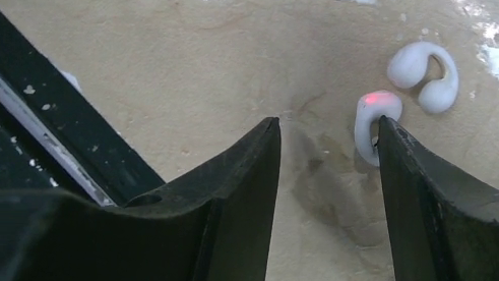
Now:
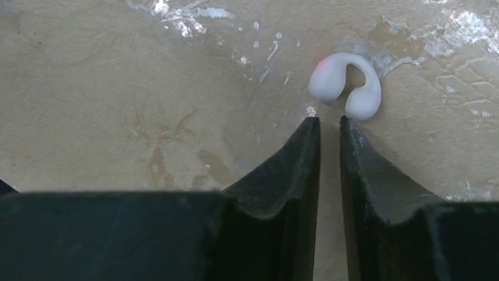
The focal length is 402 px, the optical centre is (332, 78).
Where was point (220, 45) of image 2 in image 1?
[361, 31]
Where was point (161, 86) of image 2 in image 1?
[292, 63]
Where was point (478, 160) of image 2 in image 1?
out of view
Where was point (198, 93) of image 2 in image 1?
[330, 76]
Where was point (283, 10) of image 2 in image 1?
[434, 6]
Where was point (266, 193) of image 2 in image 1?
on the gripper
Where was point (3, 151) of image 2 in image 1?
[122, 103]
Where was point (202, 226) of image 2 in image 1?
on the gripper
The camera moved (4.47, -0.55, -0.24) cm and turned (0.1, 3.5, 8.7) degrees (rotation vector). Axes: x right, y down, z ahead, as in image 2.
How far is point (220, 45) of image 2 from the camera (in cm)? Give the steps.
Same point in image 1: (361, 31)
Lens distortion: small
With the camera's turn undone = (361, 31) rotated by (-0.1, -3.5, -8.7) degrees = (329, 30)
Disparity in x = 329 - 220 = 109 px
Pixels from centre = 329 - 332 = -3 px
Depth = (focal length * move right - pixels from centre * move ahead) / disparity = (402 * 4.47 - (-3) * (-0.24)) / 109 = (1796.94 - 0.72) / 109 = 1796.22 / 109 = 16.5 cm
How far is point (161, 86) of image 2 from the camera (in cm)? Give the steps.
Same point in image 1: (292, 63)
Lens distortion: small
With the camera's turn undone = (292, 63) rotated by (-0.1, -3.5, -8.7) degrees = (265, 72)
Disparity in x = 265 - 161 = 104 px
Pixels from centre = 265 - 332 = -67 px
Depth = (focal length * move right - pixels from centre * move ahead) / disparity = (402 * 4.47 - (-67) * (-0.24)) / 104 = (1796.94 - 16.08) / 104 = 1780.86 / 104 = 17.1 cm
